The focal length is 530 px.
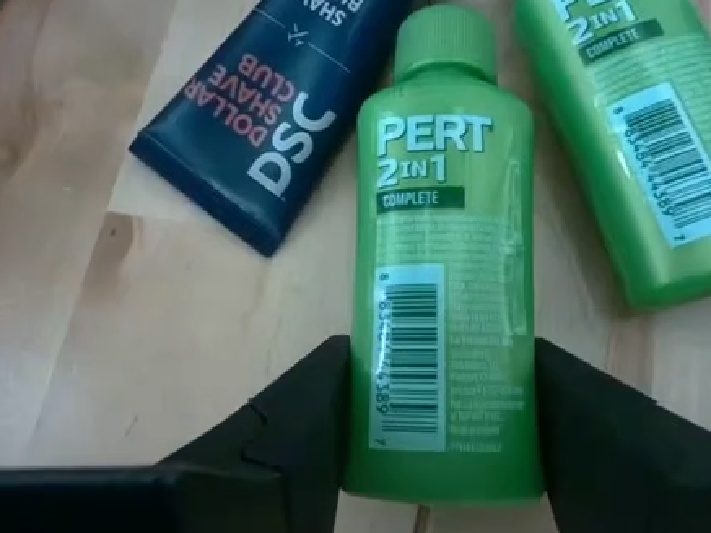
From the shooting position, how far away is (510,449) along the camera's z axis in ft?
0.27

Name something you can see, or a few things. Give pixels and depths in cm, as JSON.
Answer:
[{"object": "flat dark sachet", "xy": [277, 125], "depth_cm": 12.1}]

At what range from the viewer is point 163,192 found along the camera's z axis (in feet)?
0.42

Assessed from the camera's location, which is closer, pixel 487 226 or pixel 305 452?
pixel 305 452

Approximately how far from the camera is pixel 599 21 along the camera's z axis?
0.10 metres

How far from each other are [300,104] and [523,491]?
9.1 centimetres

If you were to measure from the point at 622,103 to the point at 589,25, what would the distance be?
19 millimetres

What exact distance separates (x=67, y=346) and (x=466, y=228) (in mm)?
91

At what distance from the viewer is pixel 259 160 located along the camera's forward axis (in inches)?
4.77

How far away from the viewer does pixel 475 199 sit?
0.09m

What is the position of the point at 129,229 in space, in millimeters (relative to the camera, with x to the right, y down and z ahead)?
(-53, -9, 127)

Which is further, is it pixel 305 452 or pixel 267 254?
pixel 267 254

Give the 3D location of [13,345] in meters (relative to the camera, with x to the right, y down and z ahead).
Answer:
(-0.076, 0.018, 0.121)

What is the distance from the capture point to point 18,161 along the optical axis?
136mm

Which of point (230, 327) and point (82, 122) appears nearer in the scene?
point (230, 327)

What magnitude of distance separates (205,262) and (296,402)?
56mm

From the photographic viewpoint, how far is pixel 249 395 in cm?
11.2

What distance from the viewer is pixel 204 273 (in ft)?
0.40
